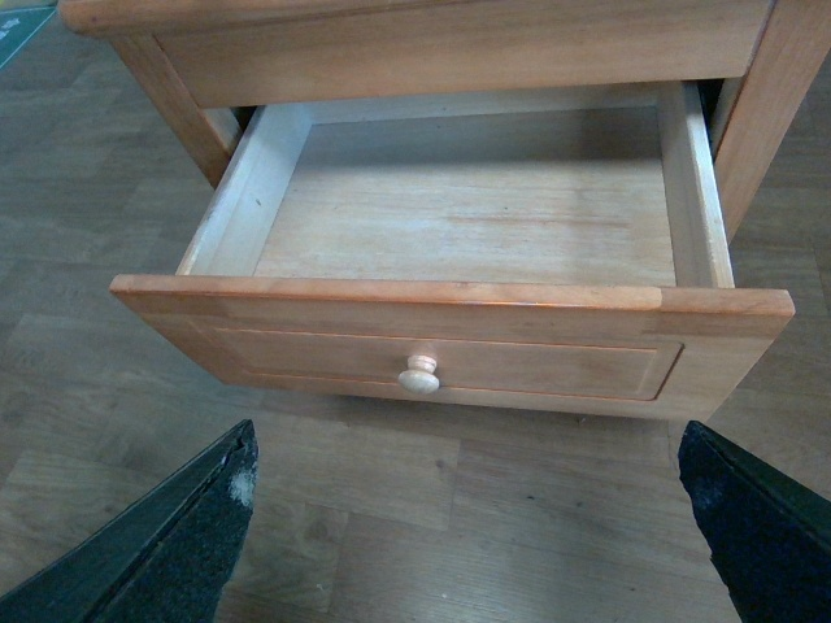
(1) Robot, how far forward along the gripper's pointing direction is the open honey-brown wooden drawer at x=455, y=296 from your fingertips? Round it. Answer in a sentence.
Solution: Ignoring sideways offset, the open honey-brown wooden drawer at x=455, y=296 is ahead of the fingertips along the approach axis by 16 centimeters.
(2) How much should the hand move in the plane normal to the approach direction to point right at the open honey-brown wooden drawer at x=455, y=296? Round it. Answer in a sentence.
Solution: Aligning the claw with the open honey-brown wooden drawer at x=455, y=296 in the gripper's frame takes 1 centimeter right and 5 centimeters down.
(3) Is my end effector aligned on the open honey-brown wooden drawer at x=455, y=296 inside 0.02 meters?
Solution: no
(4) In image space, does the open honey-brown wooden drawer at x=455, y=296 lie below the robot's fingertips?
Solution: No.
